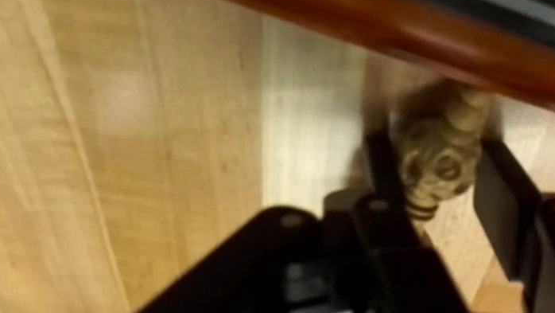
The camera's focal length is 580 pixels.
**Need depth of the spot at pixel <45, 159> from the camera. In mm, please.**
184

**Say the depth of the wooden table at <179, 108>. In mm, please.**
164

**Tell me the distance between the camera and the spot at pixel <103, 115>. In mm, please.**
168

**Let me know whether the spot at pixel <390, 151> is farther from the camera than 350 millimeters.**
No

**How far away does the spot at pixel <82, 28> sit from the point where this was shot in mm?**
148

